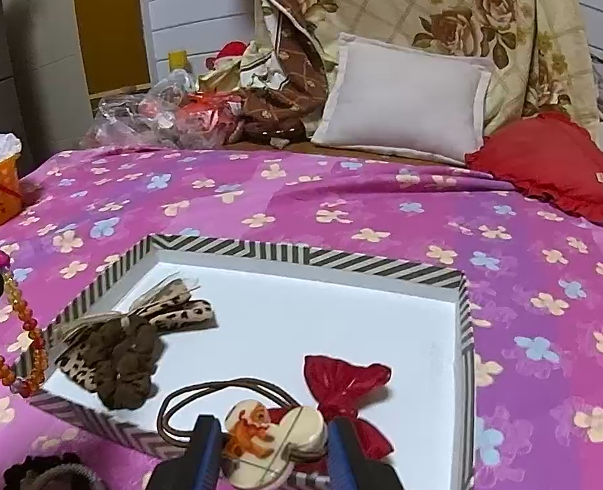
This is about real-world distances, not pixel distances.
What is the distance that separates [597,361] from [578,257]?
8.24 inches

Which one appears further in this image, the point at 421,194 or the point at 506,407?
the point at 421,194

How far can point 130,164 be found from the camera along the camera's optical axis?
0.843 metres

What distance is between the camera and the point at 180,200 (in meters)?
0.611

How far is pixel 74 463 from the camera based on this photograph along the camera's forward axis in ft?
0.659

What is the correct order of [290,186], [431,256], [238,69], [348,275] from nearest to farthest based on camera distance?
[348,275] → [431,256] → [290,186] → [238,69]

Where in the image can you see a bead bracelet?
[14,335]

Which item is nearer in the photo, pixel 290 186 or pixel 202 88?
pixel 290 186

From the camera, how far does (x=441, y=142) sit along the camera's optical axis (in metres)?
0.878

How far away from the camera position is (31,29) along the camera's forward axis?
136.9 centimetres

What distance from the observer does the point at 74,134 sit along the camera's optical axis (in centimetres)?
156.0

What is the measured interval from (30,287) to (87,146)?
2.455 ft

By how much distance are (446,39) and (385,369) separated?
1.017m

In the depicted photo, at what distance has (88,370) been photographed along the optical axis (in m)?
0.276

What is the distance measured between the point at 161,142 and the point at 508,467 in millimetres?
1018

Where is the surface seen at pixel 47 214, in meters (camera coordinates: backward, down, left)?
(-0.627, -0.075, 0.453)

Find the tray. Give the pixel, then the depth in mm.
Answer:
[466,335], 279 mm

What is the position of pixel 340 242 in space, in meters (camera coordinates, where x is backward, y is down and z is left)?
(-0.471, -0.004, -0.045)

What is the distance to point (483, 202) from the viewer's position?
0.592 meters
